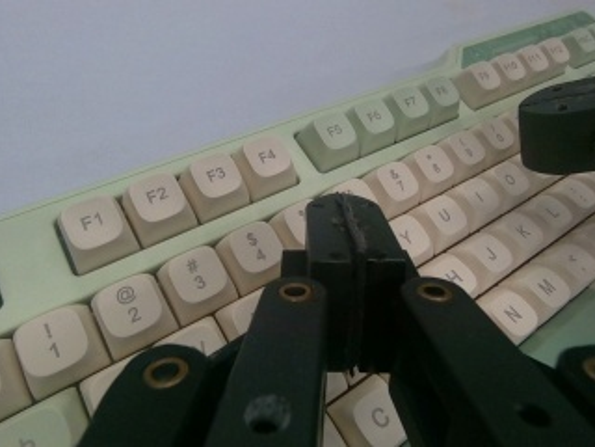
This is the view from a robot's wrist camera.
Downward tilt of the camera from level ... 56°
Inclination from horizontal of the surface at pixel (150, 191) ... 12°
